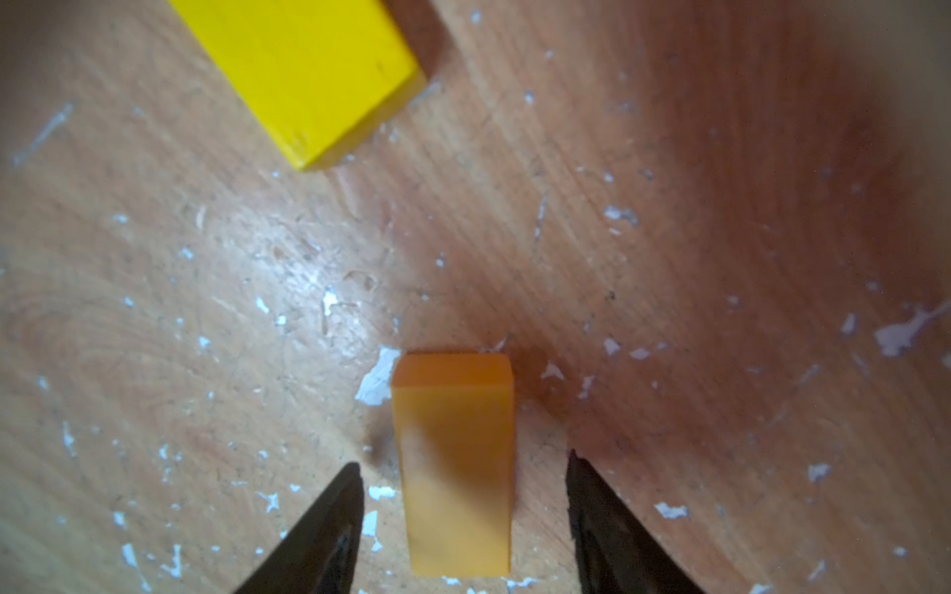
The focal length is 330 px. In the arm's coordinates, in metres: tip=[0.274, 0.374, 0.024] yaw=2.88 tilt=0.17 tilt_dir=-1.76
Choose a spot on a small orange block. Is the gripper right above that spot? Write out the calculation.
Small orange block: pixel (455, 463)
Spot straight below the gripper: (468, 480)
Error right in the image ≈ -0.004 m
Error up in the image ≈ 0.014 m
Image right, in the arm's axes = (cos(yaw), sin(yaw)) = (cos(2.88), sin(2.88)) = (-0.966, 0.259)
Image up, in the arm's axes = (-sin(yaw), cos(yaw)) = (-0.259, -0.966)
Move = error right * image right + error up * image up = -0.004 * (-0.966, 0.259) + 0.014 * (-0.259, -0.966) = (0.000, -0.015) m
New position = tip + move = (0.274, 0.374) + (0.000, -0.015) = (0.274, 0.359) m
Distance to move = sqrt(0.000^2 + (-0.015)^2) = 0.015 m
Lined up (within 0.02 m)? 0.015 < 0.02, so yes
